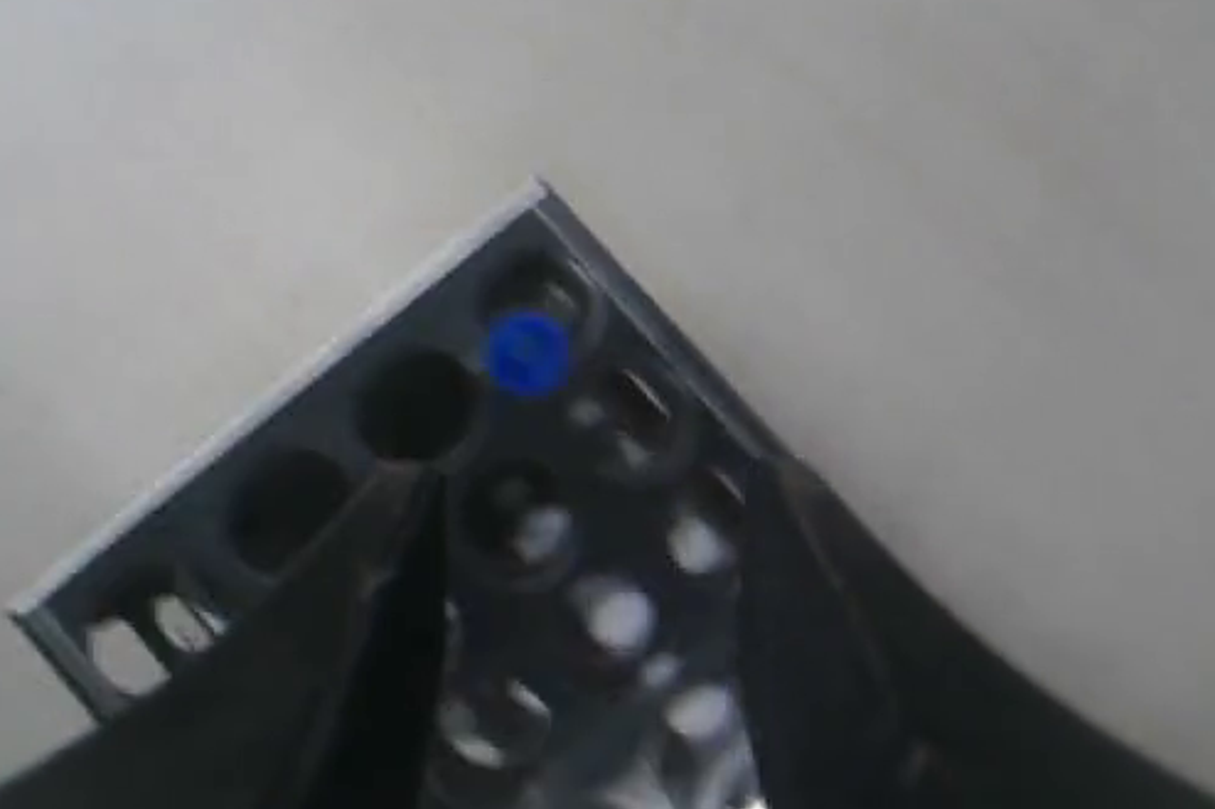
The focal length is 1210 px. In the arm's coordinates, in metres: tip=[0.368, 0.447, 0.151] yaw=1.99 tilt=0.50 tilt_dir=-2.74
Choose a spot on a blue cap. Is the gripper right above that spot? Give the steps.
Blue cap: pixel (527, 347)
Spot straight below the gripper: (584, 491)
Offset right in the image: about -0.009 m
Offset up in the image: about 0.022 m
Image right, in the arm's axes = (cos(yaw), sin(yaw)) = (cos(1.99), sin(1.99)) = (-0.407, 0.913)
Image up, in the arm's axes = (-sin(yaw), cos(yaw)) = (-0.913, -0.407)
Move = offset right * image right + offset up * image up = -0.009 * (-0.407, 0.913) + 0.022 * (-0.913, -0.407) = (-0.016, -0.017) m
New position = tip + move = (0.368, 0.447) + (-0.016, -0.017) = (0.352, 0.430) m
Length of the move = sqrt((-0.016)^2 + (-0.017)^2) = 0.023 m
Lined up (within 0.02 m)? 0.023 >= 0.02, so no
